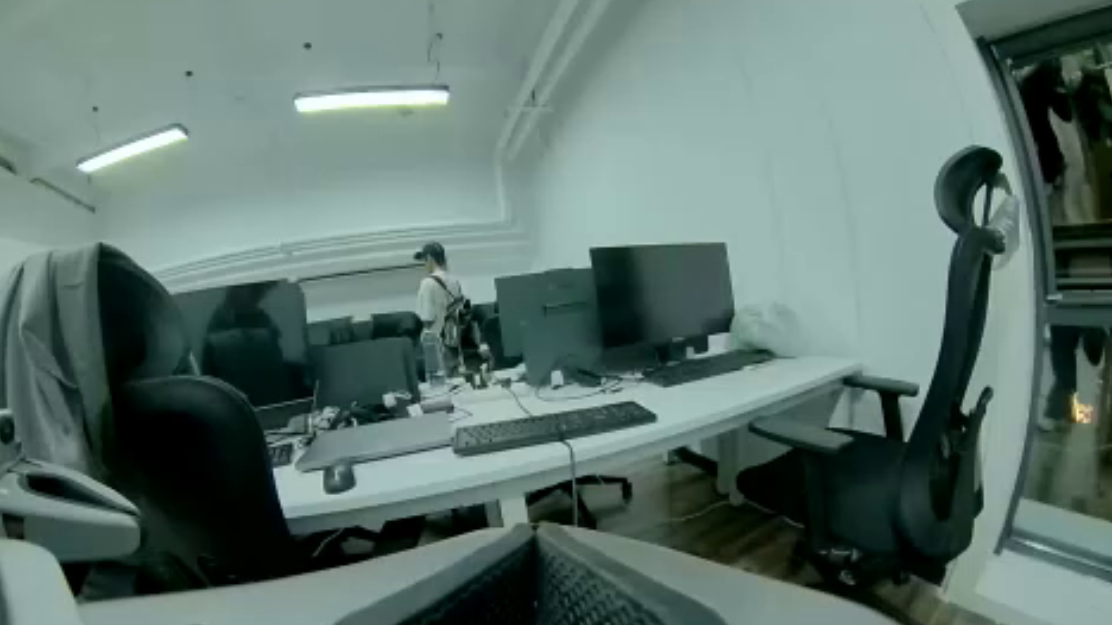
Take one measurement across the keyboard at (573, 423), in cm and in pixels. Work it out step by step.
True size ≈ 45.0 cm
Edges: (451, 443), (651, 411)
Size in pixels = √((651 - 451)² + (443 - 411)²) = 203 px
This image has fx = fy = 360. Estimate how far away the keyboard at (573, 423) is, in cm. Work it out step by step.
Distance from the camera = focal length · true size / size in pixels = 360 · 45.0 / 203 = 79.8 cm
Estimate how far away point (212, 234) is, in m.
2.83
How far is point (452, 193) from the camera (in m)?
3.58
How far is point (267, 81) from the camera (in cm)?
237.6
